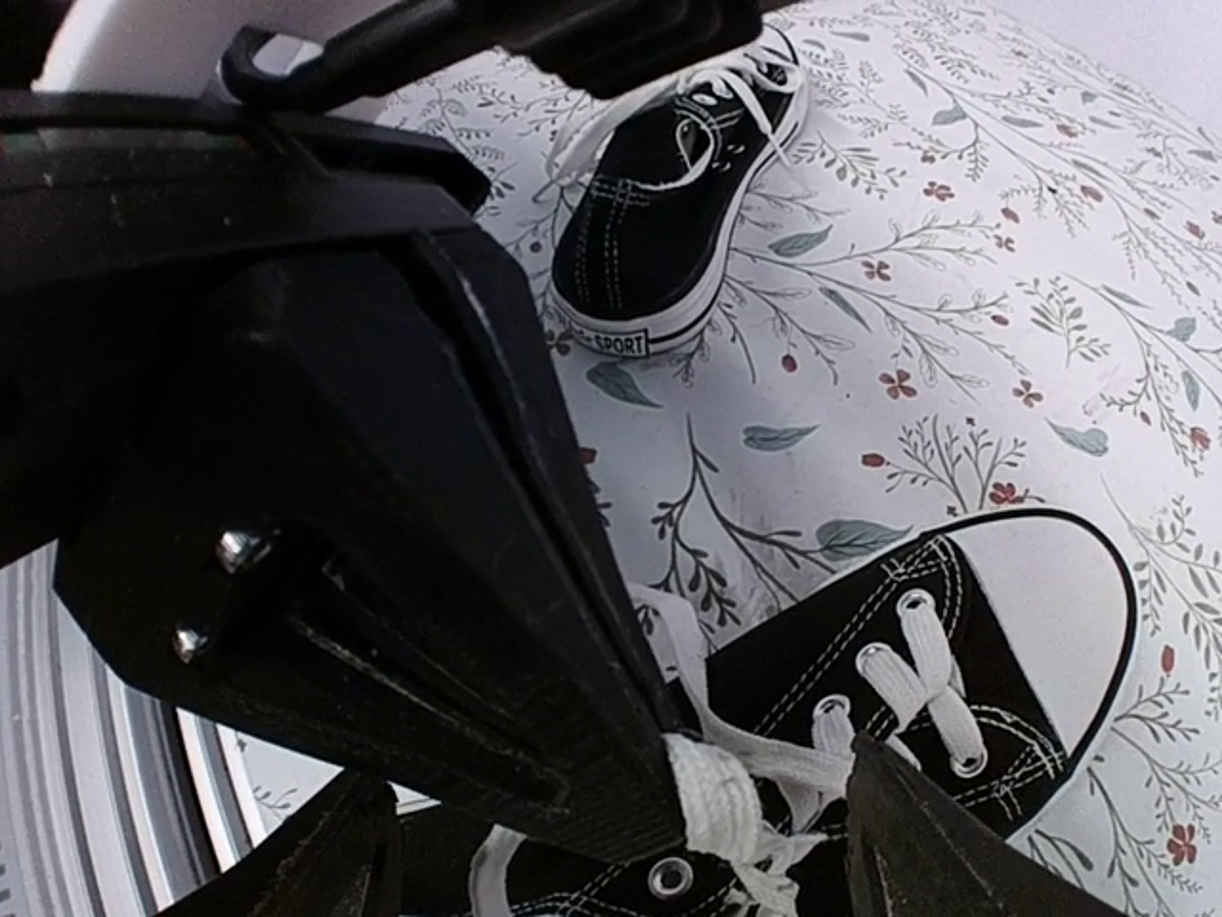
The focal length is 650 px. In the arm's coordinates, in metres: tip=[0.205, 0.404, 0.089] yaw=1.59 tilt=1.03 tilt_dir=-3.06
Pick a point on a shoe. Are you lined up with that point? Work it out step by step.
Shoe: pixel (642, 249)
Where the gripper would land if lowered straight down: (622, 788)
Offset right in the image ≈ 0.007 m
Offset up in the image ≈ 0.163 m
Image right, in the arm's axes = (cos(yaw), sin(yaw)) = (cos(1.59), sin(1.59)) = (-0.019, 1.000)
Image up, in the arm's axes = (-sin(yaw), cos(yaw)) = (-1.000, -0.019)
Move = offset right × image right + offset up × image up = 0.007 × (-0.019, 1.000) + 0.163 × (-1.000, -0.019) = (-0.163, 0.004) m
Goal = tip + move = (0.205, 0.404) + (-0.163, 0.004) = (0.042, 0.408) m
Length of the move = √((-0.163)² + 0.004²) = 0.163 m
Lined up (within 0.02 m)? 0.163 ≥ 0.02, so no
